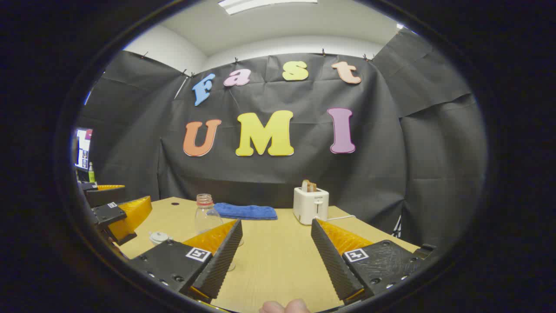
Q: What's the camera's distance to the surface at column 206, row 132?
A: 87 centimeters.
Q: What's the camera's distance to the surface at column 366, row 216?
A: 69 centimeters.
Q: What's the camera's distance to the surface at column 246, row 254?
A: 32 centimeters.
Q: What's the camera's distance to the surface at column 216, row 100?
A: 88 centimeters.
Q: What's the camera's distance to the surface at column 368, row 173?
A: 70 centimeters.
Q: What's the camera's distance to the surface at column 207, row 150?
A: 86 centimeters.
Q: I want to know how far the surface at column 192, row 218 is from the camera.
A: 53 centimeters.
